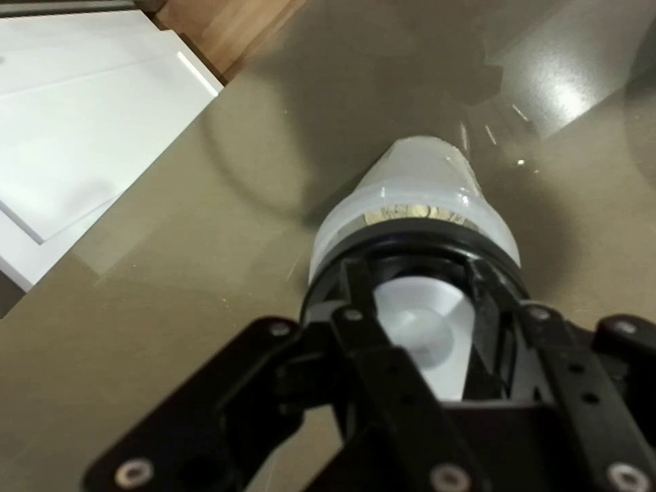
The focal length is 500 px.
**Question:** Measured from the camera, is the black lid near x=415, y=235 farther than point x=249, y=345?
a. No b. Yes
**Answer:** b

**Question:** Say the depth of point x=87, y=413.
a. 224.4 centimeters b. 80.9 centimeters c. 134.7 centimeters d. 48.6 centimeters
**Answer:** d

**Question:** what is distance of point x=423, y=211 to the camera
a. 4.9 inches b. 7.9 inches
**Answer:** b

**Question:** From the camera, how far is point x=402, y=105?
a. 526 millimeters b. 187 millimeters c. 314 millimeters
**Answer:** c

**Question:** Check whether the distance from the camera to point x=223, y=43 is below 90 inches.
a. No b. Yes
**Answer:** b

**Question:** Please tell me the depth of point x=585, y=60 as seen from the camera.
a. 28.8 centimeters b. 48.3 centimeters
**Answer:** a

